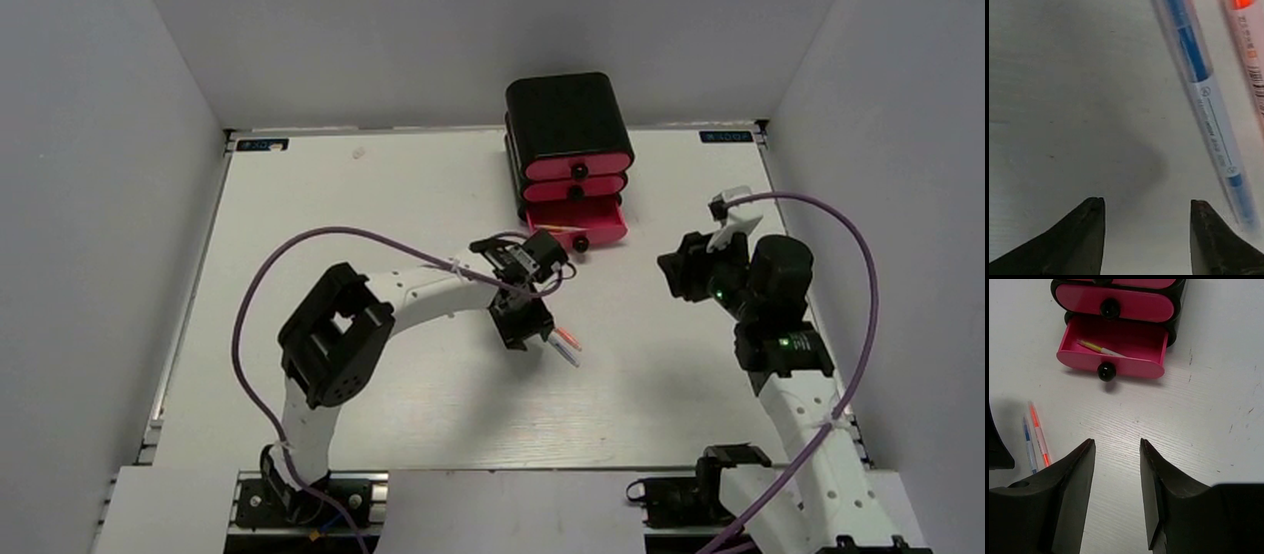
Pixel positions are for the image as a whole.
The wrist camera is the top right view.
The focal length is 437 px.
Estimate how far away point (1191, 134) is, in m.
0.163
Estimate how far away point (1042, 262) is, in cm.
8.8
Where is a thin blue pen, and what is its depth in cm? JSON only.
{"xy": [1192, 67], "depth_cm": 14.0}
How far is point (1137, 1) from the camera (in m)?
0.125
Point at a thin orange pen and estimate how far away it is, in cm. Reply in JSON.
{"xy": [1243, 11], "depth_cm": 13.1}
